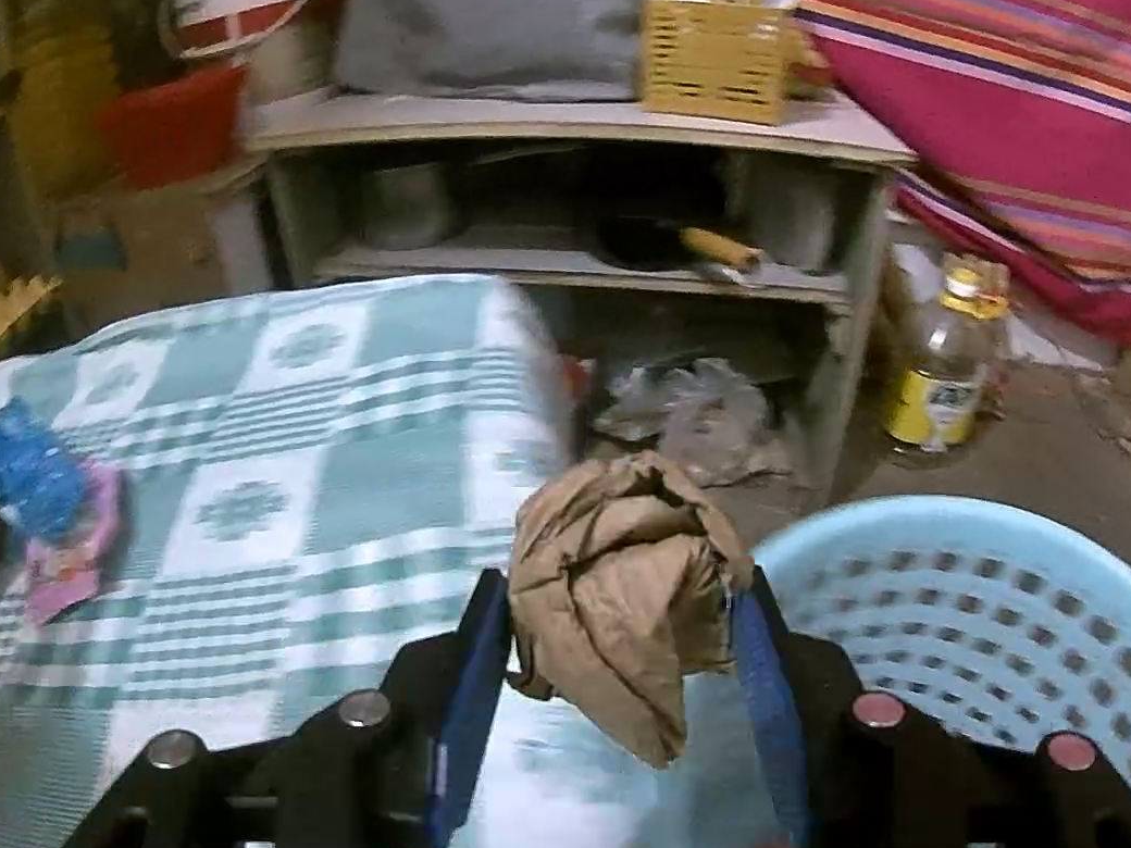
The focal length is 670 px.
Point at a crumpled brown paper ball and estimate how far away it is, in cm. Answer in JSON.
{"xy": [622, 576], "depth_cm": 10.7}
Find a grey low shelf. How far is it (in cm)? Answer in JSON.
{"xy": [573, 131], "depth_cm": 65.7}
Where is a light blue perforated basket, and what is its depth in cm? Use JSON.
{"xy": [1030, 620], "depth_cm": 27.3}
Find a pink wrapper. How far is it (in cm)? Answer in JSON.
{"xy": [78, 549], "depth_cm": 25.5}
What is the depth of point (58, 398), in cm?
36.5
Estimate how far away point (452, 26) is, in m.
0.706
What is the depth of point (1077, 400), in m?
1.223
